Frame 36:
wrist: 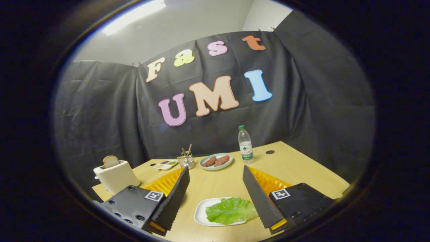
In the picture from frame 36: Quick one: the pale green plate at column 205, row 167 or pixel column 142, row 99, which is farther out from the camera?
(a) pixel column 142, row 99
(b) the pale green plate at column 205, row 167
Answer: a
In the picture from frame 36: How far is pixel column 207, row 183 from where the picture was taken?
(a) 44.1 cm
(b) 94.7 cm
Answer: a
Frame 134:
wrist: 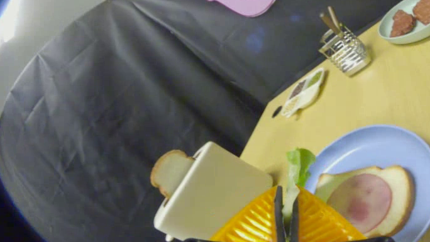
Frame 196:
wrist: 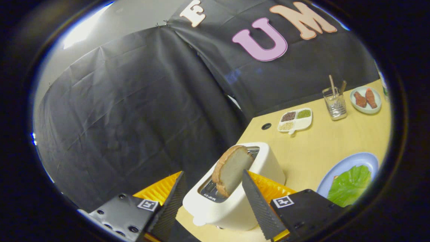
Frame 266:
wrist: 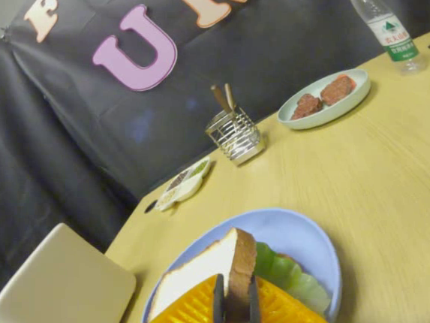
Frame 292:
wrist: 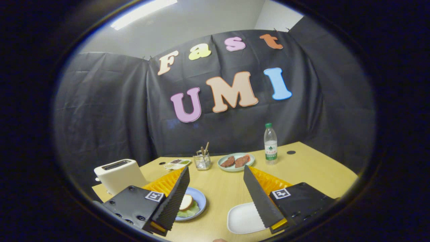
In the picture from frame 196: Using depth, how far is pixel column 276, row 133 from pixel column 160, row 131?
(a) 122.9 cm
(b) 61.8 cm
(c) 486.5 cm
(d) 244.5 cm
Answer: b
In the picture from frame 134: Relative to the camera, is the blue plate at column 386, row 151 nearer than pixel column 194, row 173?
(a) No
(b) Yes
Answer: b
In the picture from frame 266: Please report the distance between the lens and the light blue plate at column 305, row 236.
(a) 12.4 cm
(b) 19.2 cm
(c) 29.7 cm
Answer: b
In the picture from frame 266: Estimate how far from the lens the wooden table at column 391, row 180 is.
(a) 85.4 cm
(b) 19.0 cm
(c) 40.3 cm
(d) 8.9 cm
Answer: b
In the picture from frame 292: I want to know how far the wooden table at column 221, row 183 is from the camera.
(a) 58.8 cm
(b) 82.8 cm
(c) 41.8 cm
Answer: c
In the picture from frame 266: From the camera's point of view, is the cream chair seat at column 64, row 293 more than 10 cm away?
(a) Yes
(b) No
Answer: a
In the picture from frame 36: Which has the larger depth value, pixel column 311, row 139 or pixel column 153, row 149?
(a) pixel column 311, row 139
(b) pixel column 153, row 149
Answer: b
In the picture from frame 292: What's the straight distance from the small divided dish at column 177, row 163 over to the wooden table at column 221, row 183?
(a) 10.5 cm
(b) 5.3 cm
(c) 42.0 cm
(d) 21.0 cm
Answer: c
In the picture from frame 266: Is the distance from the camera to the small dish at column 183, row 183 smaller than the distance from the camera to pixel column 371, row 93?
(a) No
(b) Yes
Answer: a
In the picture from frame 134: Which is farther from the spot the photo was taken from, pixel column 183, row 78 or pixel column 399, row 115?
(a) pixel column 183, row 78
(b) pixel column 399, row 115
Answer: a
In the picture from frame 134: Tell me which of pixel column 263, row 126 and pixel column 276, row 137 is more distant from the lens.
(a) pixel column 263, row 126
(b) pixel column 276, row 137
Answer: a
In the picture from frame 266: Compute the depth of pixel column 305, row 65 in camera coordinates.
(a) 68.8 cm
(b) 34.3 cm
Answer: a
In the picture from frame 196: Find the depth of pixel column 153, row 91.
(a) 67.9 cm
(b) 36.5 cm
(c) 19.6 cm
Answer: a
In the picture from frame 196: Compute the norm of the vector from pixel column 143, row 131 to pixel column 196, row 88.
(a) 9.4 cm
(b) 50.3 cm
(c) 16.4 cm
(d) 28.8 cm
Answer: b
